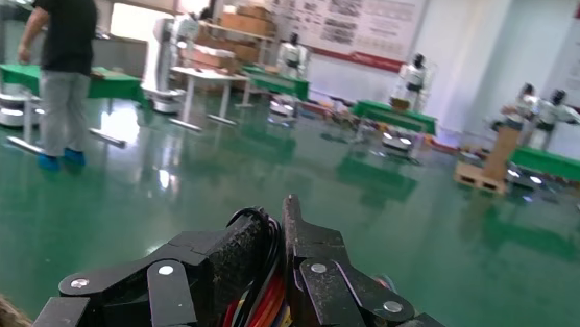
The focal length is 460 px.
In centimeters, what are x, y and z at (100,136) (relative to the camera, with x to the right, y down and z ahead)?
(-188.3, -26.8, 438.7)

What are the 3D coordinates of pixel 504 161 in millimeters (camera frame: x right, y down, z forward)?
(2639, -4, 5940)

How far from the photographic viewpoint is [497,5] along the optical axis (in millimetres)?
6441

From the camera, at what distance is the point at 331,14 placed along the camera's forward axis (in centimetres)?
741.6

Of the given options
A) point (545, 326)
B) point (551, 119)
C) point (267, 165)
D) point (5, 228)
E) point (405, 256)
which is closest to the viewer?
point (5, 228)

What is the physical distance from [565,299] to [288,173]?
2.500m

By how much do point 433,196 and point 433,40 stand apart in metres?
2.898

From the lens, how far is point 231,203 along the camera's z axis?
11.568 feet

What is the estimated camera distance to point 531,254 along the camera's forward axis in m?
3.953

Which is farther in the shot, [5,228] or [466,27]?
[466,27]

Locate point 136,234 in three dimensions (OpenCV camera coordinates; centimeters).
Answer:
(-94.4, 43.6, 268.4)

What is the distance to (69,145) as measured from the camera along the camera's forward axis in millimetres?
3533

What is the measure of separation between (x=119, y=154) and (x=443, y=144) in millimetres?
4843

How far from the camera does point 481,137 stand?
684.2 centimetres

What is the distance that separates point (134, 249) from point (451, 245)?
2544 millimetres

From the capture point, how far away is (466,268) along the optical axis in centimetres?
342.3

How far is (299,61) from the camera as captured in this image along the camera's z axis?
764.0cm

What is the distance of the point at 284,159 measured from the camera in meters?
5.008

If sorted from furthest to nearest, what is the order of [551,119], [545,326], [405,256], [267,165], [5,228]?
[551,119] > [267,165] > [405,256] > [545,326] > [5,228]

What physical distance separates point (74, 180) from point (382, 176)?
3321mm

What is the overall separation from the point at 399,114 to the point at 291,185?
2870 millimetres

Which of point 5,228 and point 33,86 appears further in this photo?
point 33,86

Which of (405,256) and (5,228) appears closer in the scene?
(5,228)
